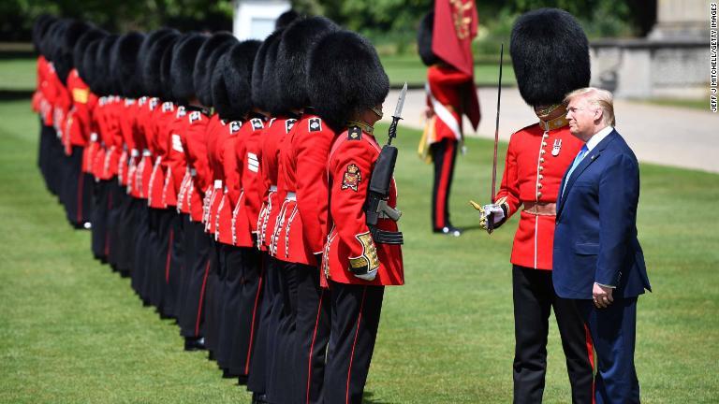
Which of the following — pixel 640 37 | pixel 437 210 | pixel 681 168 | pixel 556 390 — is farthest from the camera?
pixel 640 37

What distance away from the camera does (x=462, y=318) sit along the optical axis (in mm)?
18328

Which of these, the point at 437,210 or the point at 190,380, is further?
the point at 437,210

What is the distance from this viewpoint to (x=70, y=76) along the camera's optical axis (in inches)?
1029

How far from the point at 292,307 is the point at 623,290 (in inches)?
93.3

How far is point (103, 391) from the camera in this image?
14.9 metres

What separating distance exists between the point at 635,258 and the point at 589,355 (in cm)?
75

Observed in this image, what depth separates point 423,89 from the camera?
67937 millimetres

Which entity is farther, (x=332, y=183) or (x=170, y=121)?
(x=170, y=121)

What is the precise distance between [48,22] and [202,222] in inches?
794

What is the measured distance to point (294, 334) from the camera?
42.7ft

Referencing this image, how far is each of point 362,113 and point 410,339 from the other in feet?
17.1

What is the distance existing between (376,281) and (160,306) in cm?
690

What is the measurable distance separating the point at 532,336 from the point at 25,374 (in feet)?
14.3

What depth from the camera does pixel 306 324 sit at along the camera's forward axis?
12.8 metres

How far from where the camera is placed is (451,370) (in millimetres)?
15539

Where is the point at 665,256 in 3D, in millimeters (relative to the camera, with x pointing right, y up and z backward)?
(2557, -458, -22828)

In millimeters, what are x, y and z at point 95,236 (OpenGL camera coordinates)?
(-2268, -294, -23484)

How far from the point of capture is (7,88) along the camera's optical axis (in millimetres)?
74250

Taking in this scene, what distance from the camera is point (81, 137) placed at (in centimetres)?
2677

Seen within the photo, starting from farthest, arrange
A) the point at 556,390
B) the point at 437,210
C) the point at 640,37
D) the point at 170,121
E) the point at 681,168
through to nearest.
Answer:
1. the point at 640,37
2. the point at 681,168
3. the point at 437,210
4. the point at 170,121
5. the point at 556,390

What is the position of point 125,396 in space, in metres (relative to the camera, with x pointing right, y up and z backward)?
(-1.26, -1.05, -14.69)
